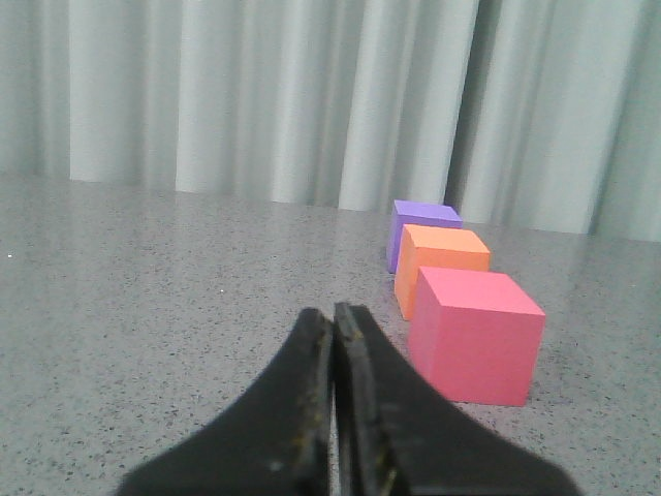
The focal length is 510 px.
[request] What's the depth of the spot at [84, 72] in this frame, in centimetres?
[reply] 66 cm.
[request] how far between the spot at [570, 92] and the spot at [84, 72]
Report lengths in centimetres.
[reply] 65 cm.
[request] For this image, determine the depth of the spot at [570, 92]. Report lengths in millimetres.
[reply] 693 mm.
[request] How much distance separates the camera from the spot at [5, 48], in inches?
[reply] 26 in.
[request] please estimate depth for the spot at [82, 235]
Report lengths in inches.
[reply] 20 in.
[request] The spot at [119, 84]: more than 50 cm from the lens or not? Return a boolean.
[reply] True
